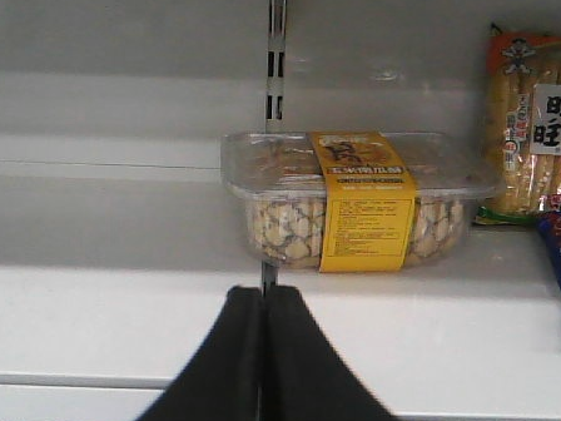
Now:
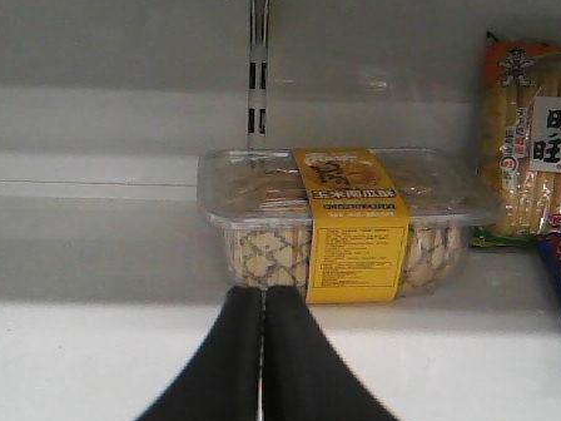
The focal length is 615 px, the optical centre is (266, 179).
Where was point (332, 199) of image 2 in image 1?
[345, 174]
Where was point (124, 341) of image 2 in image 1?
[155, 301]
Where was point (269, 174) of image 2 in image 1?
[287, 154]
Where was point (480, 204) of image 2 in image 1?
[482, 181]
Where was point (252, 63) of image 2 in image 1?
[270, 52]
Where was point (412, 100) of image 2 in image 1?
[420, 88]
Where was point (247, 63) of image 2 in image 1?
[266, 52]
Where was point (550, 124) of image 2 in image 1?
[549, 110]
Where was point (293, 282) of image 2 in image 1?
[308, 252]
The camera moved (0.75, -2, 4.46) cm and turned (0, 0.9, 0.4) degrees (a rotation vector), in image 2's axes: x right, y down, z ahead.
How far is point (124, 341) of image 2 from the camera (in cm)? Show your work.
In image 1: (155, 301)
Lens distortion: small
Corrected for the turn = (155, 301) rotated by (0, -0.9, -0.4) degrees = (146, 302)
Shift in y = 302 - 341 = -39 px
Pixels from centre = 302 - 179 = 123 px
Depth = (focal length * move down - pixels from centre * move ahead) / shift = (615 * (-2) - 123 * 4.46) / (-39) = (-1230 - 548.58) / (-39) = -1778.58 / (-39) = 45.6 cm
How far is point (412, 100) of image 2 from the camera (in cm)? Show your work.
In image 1: (420, 88)
Lens distortion: small
Corrected for the turn = (420, 88) rotated by (0, -0.9, -0.4) degrees = (409, 87)
Shift in y = 87 - 100 = -13 px
Pixels from centre = 87 - 179 = -92 px
Depth = (focal length * move down - pixels from centre * move ahead) / shift = (615 * (-2) - (-92) * 4.46) / (-13) = (-1230 - (-410.32)) / (-13) = -819.68 / (-13) = 63.1 cm
